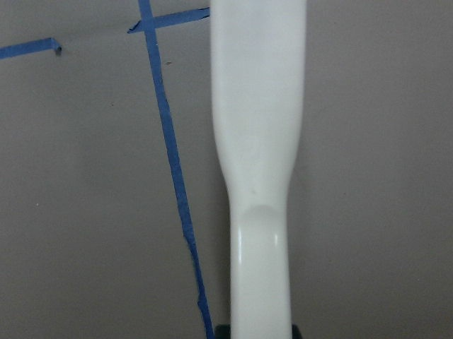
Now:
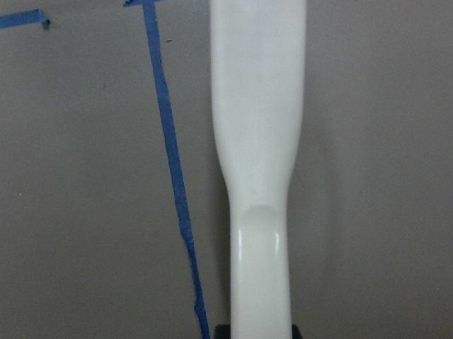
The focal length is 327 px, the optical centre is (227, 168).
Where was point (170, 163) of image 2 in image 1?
[172, 172]
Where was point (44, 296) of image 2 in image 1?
[59, 297]
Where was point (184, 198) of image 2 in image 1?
[186, 203]
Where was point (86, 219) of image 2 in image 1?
[97, 225]
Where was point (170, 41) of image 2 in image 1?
[170, 63]
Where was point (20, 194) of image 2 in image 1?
[37, 204]
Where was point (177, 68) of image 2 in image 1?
[177, 86]
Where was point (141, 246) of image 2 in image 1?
[148, 249]
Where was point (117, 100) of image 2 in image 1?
[124, 117]
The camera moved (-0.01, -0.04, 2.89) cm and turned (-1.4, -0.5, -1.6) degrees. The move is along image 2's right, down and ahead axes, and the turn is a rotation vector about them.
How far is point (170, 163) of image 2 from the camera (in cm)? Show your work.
In image 1: (172, 172)
Lens distortion: small
With the camera's turn undone = (172, 172) rotated by (1.4, 0.5, 1.6) degrees = (175, 163)
Parallax in x = 175 - 170 = 5 px, too small to triangulate
Estimated depth ~ 27.1 cm
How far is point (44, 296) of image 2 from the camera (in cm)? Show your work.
In image 1: (59, 297)
Lens distortion: small
With the camera's turn undone = (59, 297) rotated by (1.4, 0.5, 1.6) degrees = (61, 283)
Parallax in x = 61 - 44 = 17 px
Pixels from centre = 61 - 227 = -166 px
Depth = (focal length * move right - pixels from centre * move ahead) / parallax = (327 * (-0.01) - (-166) * 2.89) / 17 = (-3.27 - (-479.74)) / 17 = 476.47 / 17 = 28.0 cm
